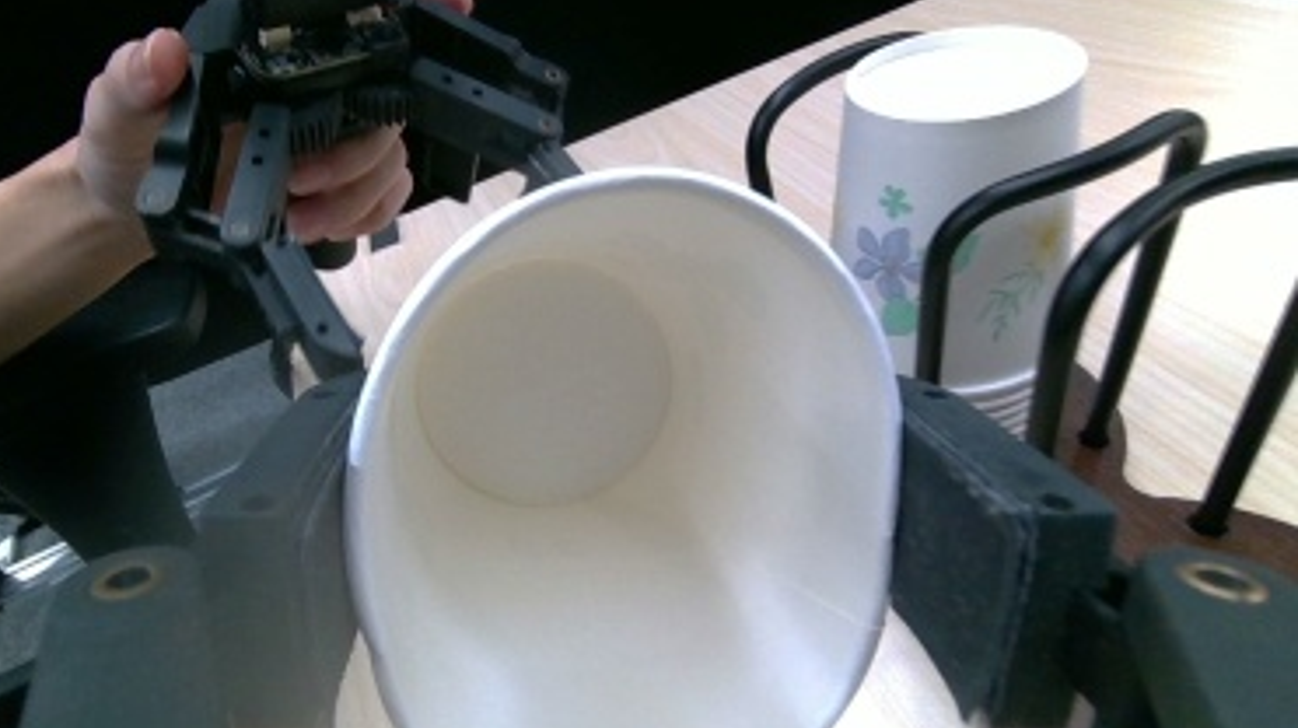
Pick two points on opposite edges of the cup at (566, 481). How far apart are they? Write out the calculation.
Real span: about 6.0 cm
Edge pixels: (351, 481), (897, 481)
Apparent span = 897 - 351 = 546 px
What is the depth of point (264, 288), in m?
0.19
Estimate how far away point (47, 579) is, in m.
1.36
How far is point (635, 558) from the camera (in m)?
0.12
